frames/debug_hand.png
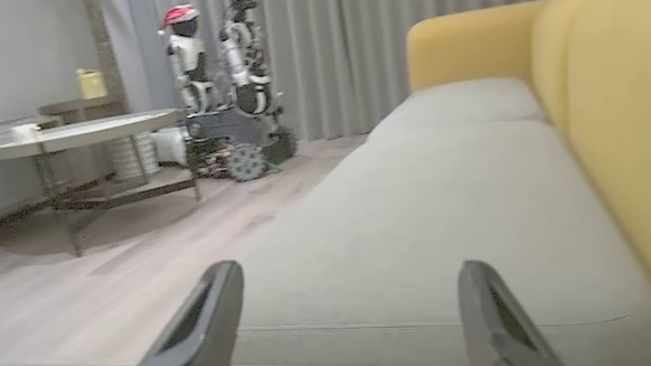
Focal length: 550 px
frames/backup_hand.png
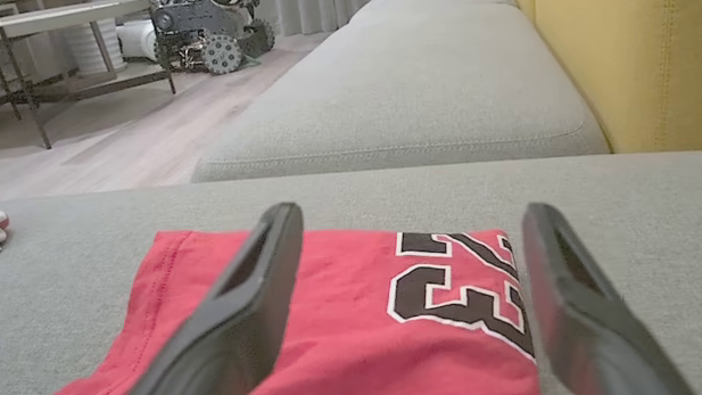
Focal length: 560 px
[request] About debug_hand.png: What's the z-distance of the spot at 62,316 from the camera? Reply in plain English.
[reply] The spot at 62,316 has a depth from the camera of 1.63 metres.
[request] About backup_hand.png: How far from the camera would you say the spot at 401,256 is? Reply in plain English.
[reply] The spot at 401,256 has a depth from the camera of 0.29 metres.
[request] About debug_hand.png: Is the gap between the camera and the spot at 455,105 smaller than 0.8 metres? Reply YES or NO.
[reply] NO
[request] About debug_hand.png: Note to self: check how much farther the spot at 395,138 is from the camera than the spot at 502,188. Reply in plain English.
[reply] The depth gap between the spot at 502,188 and the farther spot at 395,138 is 0.62 metres.
